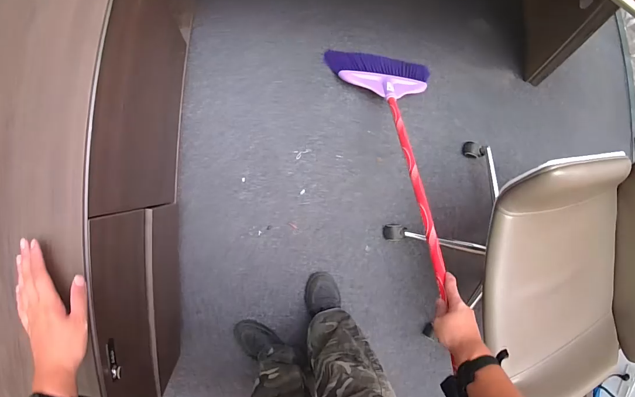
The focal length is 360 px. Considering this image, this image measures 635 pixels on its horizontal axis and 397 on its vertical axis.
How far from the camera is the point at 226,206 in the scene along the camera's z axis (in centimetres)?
101.9

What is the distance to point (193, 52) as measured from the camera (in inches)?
39.02

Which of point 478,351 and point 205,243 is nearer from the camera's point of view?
point 478,351

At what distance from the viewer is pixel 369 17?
44.19 inches

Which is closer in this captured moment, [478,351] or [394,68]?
[478,351]

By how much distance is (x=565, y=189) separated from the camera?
558 millimetres

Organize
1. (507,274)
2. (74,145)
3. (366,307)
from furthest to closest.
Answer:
1. (366,307)
2. (507,274)
3. (74,145)

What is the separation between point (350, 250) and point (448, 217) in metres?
0.351

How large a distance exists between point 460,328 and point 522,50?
1.269 metres

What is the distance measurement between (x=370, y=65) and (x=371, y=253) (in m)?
0.588

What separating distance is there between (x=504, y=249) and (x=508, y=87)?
83.1 centimetres

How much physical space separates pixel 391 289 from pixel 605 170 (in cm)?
76.5

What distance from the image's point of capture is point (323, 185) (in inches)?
42.44

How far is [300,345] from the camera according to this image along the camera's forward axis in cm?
106.1

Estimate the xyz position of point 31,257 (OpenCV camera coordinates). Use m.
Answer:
(-0.349, 0.073, 0.334)

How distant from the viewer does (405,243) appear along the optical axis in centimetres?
113.4

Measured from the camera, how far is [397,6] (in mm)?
1153

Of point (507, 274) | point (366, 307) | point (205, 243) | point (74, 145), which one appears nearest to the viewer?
point (74, 145)

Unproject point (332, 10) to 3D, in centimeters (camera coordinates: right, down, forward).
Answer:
(5.6, -63.4, 110.2)

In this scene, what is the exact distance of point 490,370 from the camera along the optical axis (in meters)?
0.407

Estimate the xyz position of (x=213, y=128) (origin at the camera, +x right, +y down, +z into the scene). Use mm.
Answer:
(-305, -206, 1017)

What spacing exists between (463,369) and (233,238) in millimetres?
753

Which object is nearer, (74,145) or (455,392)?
(74,145)
